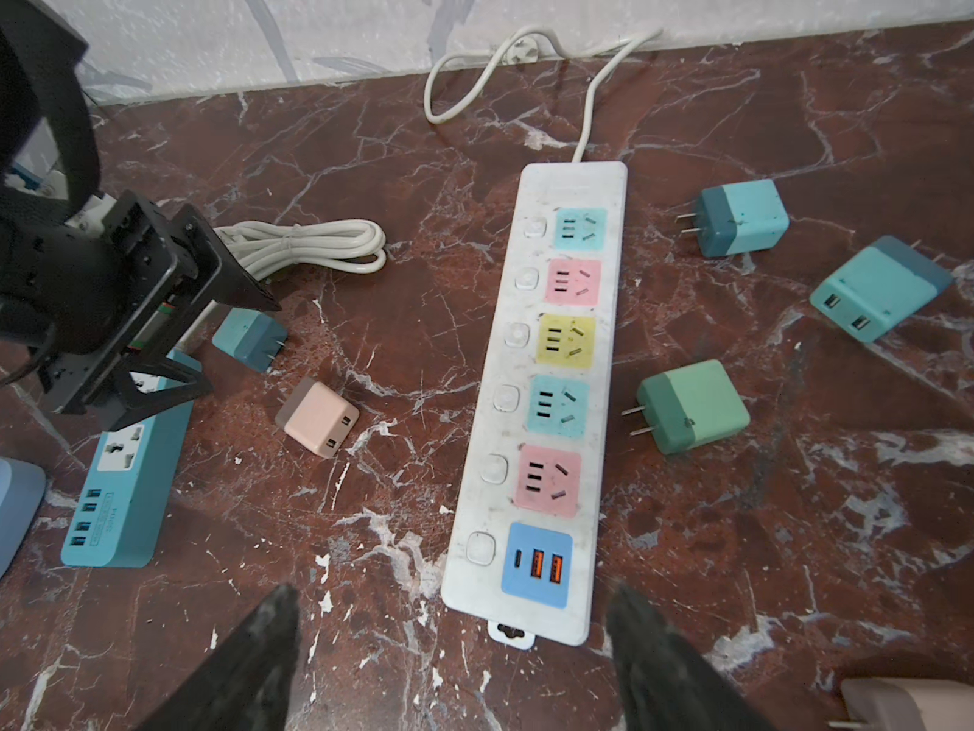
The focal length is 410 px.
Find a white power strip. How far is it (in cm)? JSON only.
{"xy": [549, 392], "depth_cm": 25.7}
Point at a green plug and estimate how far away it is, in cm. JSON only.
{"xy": [694, 406], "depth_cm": 23.6}
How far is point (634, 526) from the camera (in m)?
0.24
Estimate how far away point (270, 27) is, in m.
0.49
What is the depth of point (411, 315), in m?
0.34
